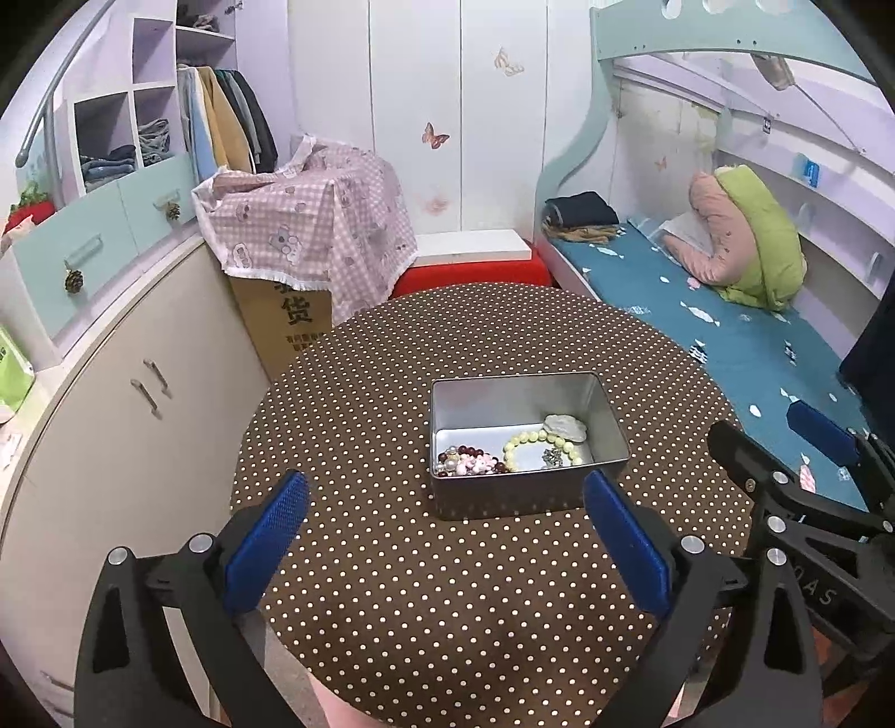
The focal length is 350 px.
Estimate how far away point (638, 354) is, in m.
0.413
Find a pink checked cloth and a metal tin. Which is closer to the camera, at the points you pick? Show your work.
Pink checked cloth: at (328, 220), depth ~ 84.7 cm
Metal tin: at (480, 413), depth ~ 31.7 cm
Depths: 31.7 < 84.7
Answer: metal tin
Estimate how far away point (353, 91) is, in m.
1.131
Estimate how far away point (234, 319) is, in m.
1.020
